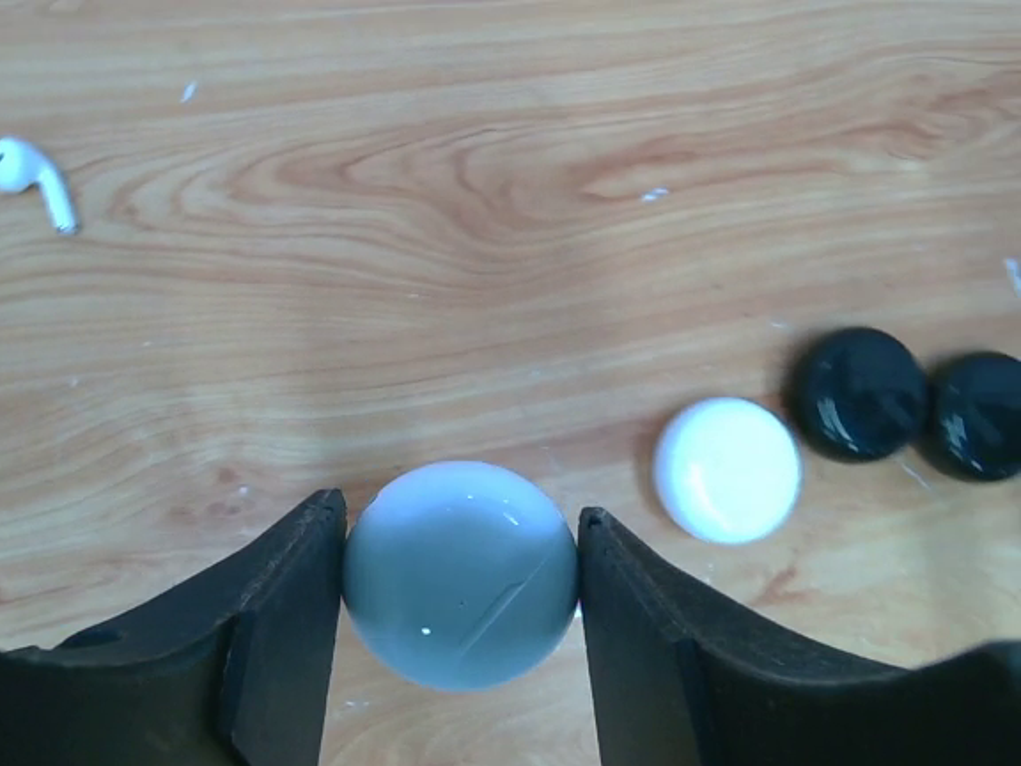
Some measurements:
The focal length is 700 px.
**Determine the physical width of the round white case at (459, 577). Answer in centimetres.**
4.7

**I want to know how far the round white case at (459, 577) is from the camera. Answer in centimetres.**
13.3

